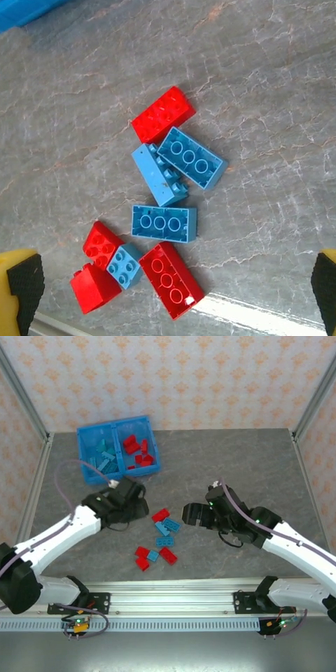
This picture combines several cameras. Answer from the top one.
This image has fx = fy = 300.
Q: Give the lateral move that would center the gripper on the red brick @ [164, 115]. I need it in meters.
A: My estimate is 0.013 m left.
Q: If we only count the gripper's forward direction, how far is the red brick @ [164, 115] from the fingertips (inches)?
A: Still 8.8 in.
